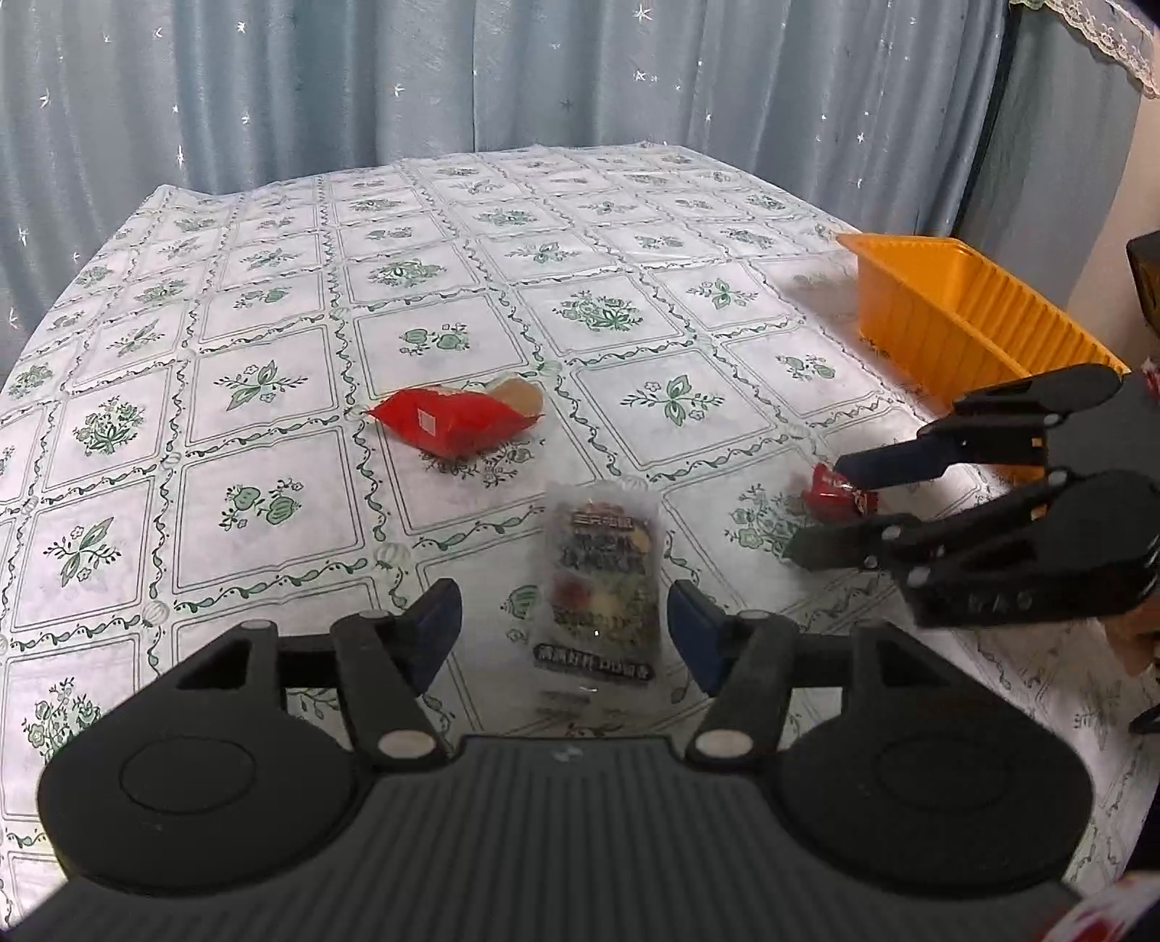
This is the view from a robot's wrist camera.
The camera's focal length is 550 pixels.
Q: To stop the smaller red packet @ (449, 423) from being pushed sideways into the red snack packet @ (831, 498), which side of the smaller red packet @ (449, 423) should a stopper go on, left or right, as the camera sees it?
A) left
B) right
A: B
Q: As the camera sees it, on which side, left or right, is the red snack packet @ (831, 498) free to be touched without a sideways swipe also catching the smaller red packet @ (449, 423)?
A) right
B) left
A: A
